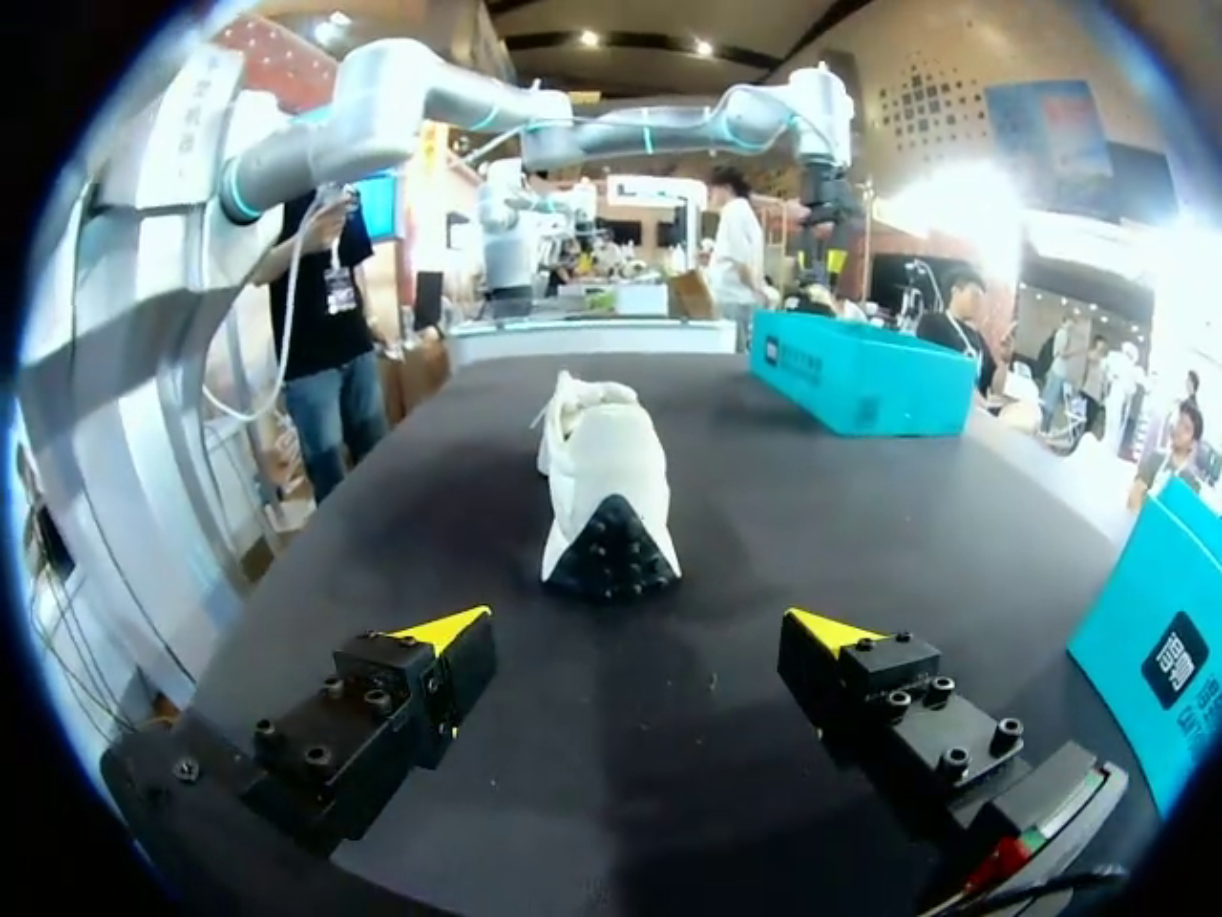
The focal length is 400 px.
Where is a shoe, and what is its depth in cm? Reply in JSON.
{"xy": [606, 472], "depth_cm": 21.6}
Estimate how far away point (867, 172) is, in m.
4.103
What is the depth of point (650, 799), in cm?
13.3
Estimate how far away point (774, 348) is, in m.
0.696
